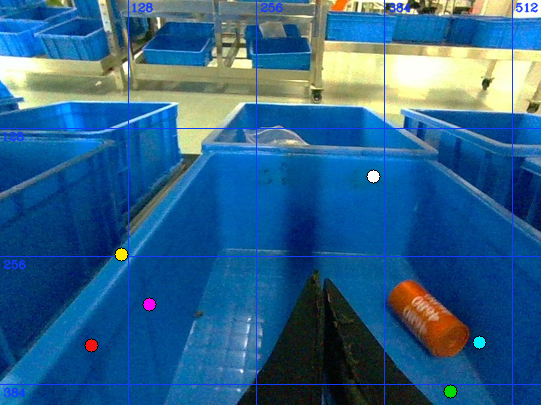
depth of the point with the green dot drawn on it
31.6 centimetres
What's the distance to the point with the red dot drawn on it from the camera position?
17.7 centimetres
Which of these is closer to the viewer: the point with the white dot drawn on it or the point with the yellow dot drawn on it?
The point with the yellow dot drawn on it
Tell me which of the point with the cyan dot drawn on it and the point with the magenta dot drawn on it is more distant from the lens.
The point with the cyan dot drawn on it
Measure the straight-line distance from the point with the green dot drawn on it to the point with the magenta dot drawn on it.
28.3 centimetres
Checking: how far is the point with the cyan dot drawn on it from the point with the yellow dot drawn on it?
32.8 centimetres
